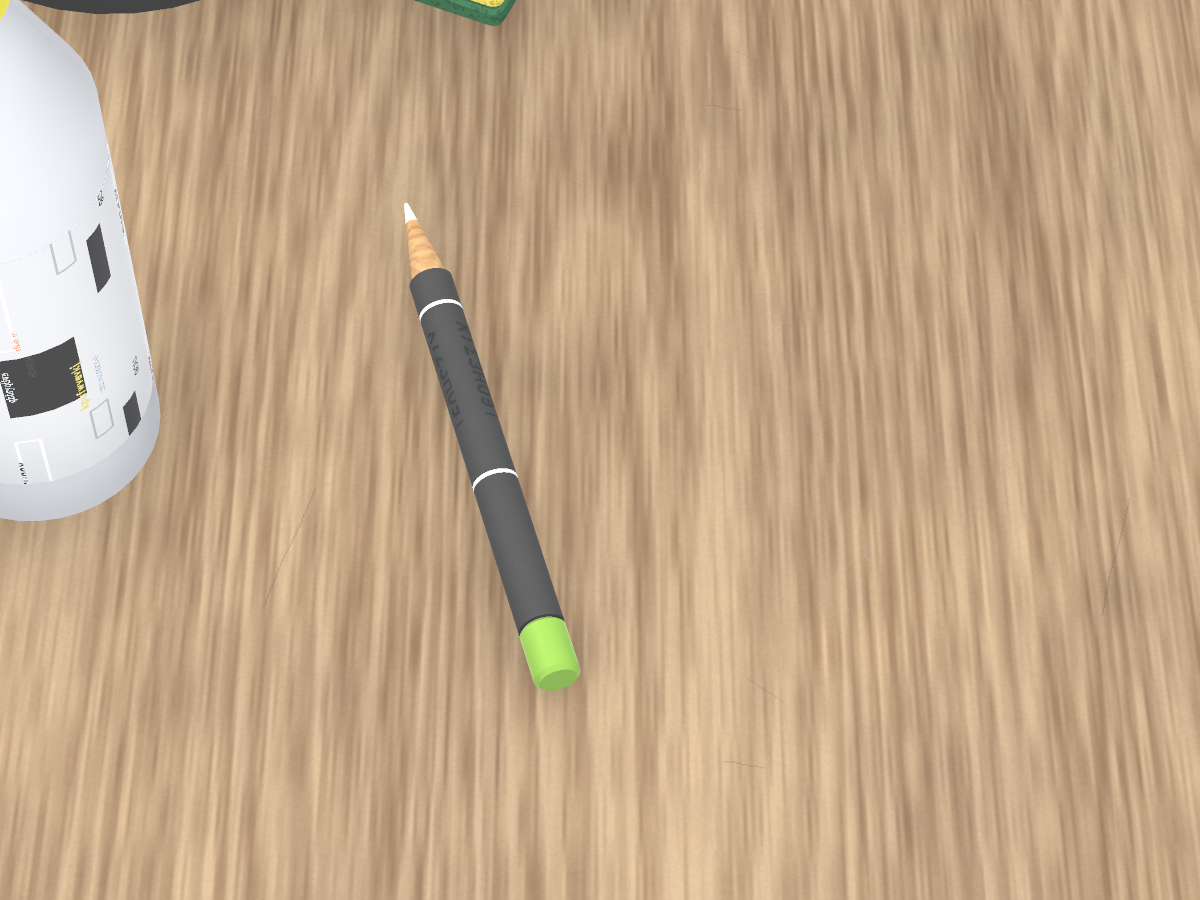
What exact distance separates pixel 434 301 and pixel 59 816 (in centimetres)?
14.8

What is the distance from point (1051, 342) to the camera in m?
0.643

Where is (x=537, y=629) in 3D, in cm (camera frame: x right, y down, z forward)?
(-1.3, 3.8, 58.5)

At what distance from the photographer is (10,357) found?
0.560m

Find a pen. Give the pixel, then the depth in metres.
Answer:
(490,467), 0.608 metres

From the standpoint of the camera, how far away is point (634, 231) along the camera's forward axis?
25.97 inches

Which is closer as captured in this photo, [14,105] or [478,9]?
[14,105]

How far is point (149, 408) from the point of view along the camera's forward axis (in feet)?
2.010

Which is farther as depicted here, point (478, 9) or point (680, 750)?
point (478, 9)

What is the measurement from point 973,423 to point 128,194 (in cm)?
21.0

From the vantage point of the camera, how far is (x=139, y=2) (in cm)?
69.4

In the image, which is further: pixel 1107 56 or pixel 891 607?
pixel 1107 56

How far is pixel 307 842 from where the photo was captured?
1.860 feet

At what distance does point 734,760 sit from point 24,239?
0.182 meters

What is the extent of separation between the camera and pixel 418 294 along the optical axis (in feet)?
2.091

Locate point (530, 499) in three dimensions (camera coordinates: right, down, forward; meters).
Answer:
(-0.016, 0.011, 0.616)

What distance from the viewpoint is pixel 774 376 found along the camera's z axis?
25.04 inches

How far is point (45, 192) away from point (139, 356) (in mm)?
75
